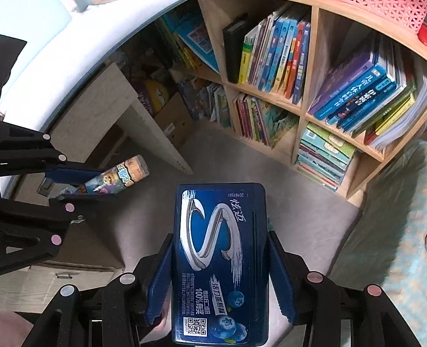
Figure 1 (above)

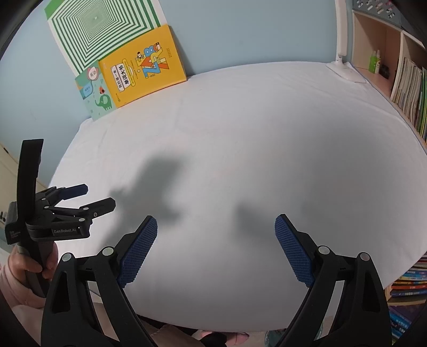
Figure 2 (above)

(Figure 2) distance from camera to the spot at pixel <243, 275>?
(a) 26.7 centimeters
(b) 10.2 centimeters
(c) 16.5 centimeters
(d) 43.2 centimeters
c
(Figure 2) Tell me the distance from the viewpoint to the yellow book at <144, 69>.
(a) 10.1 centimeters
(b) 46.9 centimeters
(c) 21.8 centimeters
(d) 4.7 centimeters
b
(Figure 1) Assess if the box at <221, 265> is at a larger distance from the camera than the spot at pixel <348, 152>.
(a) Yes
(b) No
b
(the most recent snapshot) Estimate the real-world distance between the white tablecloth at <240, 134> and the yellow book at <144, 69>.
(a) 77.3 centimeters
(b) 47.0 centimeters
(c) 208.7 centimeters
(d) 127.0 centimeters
b
